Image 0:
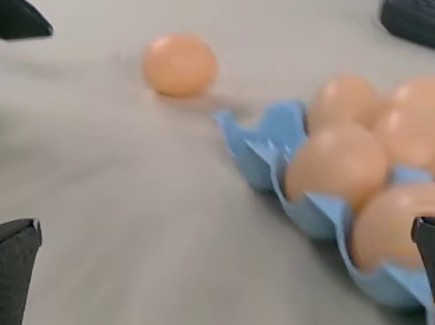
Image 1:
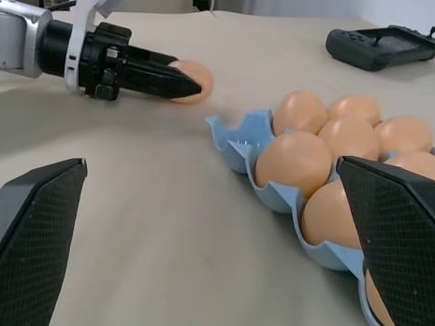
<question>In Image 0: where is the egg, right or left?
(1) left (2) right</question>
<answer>2</answer>
